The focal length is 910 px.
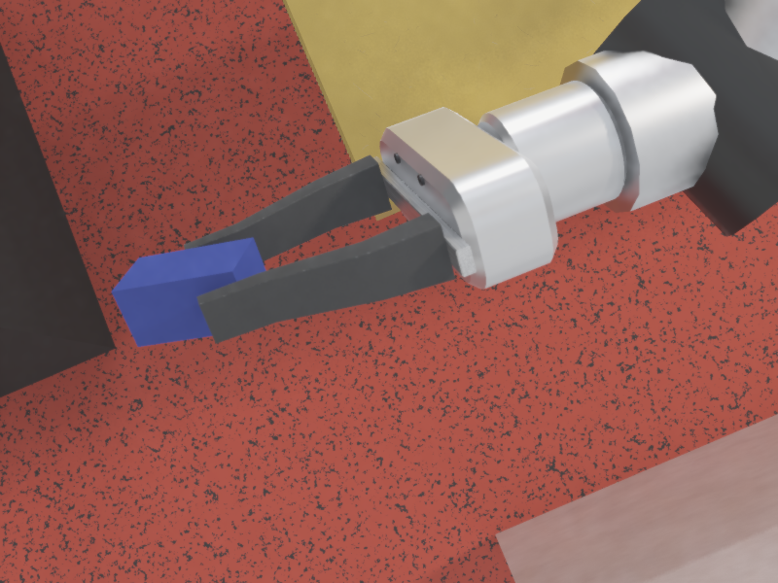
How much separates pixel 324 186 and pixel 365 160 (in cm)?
2.6

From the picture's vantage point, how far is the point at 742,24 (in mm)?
380

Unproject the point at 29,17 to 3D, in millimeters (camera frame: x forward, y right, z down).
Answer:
(1418, -560, -428)

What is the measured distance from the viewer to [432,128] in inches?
16.30

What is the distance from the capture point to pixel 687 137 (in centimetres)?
38.8

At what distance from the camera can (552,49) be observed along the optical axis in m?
0.561

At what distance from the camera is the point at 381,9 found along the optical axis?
22.48 inches

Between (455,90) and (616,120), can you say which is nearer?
(616,120)

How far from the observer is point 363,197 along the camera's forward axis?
17.11 inches

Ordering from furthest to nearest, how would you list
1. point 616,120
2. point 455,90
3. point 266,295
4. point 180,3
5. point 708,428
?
point 180,3
point 708,428
point 455,90
point 616,120
point 266,295

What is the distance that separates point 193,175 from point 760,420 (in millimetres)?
896

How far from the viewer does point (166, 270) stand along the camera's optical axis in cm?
38.3

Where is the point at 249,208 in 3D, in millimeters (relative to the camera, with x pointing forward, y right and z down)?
(1359, -209, -124)

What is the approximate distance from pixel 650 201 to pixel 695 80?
0.057m

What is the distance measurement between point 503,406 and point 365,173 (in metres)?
0.915

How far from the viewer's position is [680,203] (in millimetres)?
1323

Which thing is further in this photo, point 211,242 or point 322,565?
point 322,565
